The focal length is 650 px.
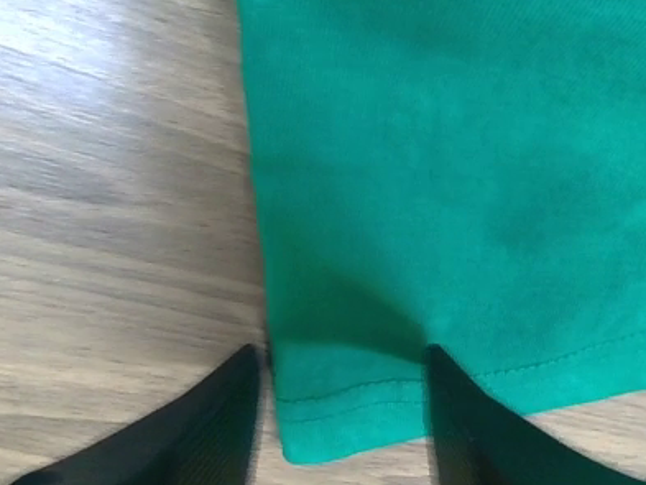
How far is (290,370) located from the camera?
0.506ft

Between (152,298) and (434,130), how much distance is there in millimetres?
70

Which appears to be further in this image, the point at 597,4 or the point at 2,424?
the point at 2,424

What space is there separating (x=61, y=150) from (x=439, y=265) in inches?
3.19

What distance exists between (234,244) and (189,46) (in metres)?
0.04

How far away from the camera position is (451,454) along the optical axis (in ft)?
0.35

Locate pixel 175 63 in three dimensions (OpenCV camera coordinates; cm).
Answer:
(-2.6, -3.1, 11.7)

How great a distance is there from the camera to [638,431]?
7.16 inches

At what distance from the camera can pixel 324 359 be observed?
0.15 metres

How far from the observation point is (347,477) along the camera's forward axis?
0.604ft

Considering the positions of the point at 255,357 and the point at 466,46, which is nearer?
the point at 466,46

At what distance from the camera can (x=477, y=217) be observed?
138 mm

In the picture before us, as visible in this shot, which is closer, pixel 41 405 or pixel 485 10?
pixel 485 10

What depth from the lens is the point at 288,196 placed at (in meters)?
0.13

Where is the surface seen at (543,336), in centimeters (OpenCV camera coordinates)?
(5.6, 2.4, 15.8)

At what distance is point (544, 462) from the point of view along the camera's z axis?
0.08m

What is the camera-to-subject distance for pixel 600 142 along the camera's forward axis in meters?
0.13

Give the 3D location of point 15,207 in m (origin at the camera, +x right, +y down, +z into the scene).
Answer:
(-0.059, -0.007, 0.129)

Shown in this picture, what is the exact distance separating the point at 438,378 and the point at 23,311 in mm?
89

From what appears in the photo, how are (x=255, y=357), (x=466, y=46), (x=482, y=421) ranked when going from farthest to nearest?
(x=255, y=357) → (x=466, y=46) → (x=482, y=421)

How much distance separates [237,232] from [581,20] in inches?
3.03

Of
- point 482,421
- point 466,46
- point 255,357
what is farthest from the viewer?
point 255,357

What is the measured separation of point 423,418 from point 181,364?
6.5cm
